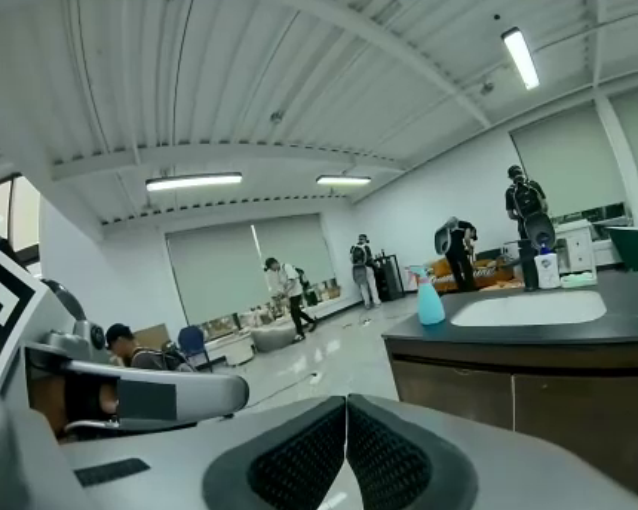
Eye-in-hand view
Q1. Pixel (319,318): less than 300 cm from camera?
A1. no

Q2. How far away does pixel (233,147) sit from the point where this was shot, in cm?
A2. 269.8

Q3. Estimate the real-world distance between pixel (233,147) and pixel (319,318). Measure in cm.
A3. 363.7

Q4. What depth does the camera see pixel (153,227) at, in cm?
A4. 375.1

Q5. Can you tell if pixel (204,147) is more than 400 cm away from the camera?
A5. no

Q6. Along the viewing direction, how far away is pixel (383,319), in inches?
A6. 138.5

